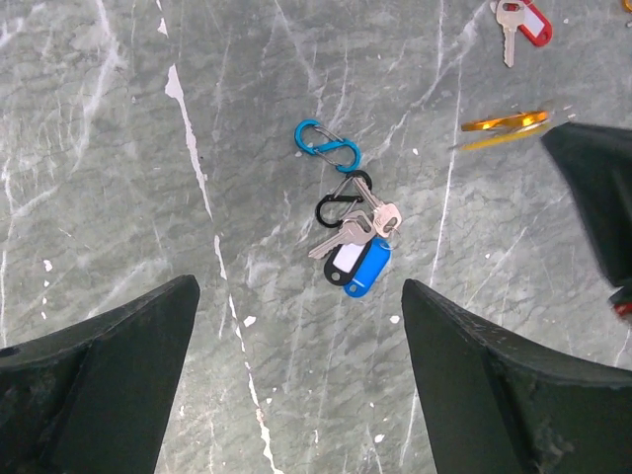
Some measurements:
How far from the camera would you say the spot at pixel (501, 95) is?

12.6 inches

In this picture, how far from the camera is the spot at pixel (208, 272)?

10.3 inches

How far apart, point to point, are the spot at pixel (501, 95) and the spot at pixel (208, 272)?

10.8 inches

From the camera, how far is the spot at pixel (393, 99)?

11.5 inches

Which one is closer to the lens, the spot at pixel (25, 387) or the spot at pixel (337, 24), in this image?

the spot at pixel (25, 387)

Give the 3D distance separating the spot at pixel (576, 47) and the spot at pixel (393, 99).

7.5 inches

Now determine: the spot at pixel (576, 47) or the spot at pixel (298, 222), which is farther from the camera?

the spot at pixel (576, 47)

